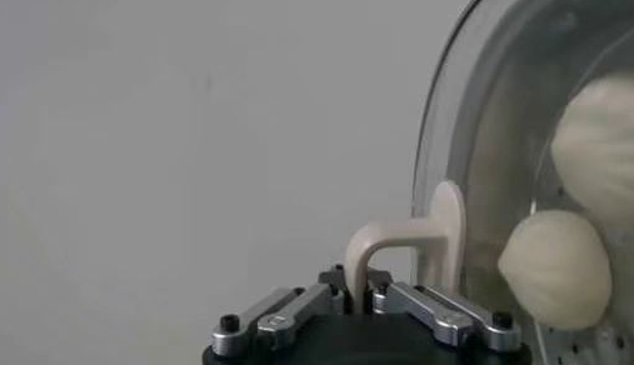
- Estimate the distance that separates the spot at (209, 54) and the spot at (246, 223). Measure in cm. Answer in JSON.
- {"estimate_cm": 20.4}
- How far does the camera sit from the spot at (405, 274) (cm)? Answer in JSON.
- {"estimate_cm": 50.6}
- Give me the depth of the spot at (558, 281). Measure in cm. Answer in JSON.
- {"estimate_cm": 24.1}
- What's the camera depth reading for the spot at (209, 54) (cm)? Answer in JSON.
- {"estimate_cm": 48.2}
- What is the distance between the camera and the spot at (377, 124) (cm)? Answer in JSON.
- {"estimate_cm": 48.6}
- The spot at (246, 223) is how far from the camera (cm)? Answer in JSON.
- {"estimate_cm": 50.2}
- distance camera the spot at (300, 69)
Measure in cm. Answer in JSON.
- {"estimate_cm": 48.1}
